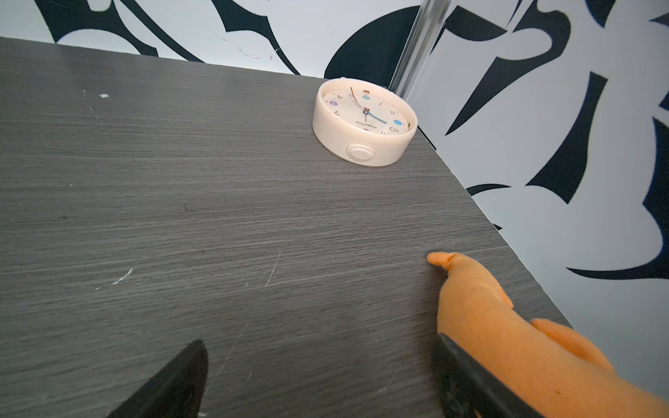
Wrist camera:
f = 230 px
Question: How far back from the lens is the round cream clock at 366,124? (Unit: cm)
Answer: 27.3 cm or so.

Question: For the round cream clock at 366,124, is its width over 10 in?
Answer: nope

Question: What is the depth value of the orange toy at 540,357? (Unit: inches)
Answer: That's 4.4 in.

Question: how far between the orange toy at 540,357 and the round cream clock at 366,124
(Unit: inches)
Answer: About 9.2 in.

